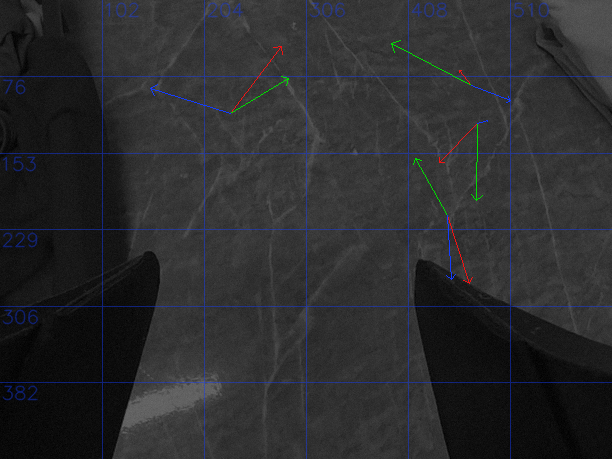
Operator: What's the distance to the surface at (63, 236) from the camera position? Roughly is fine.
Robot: 31 centimeters
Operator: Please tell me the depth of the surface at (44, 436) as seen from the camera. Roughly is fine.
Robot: 9 centimeters
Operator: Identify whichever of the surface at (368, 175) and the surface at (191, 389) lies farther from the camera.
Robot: the surface at (368, 175)
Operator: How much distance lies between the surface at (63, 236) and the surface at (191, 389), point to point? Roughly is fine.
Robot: 15 centimeters
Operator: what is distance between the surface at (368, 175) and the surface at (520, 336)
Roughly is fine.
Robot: 39 centimeters
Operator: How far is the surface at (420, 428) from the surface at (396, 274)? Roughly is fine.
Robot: 13 centimeters
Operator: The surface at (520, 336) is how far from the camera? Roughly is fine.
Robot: 8 centimeters
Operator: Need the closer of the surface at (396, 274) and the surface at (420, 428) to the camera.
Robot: the surface at (420, 428)
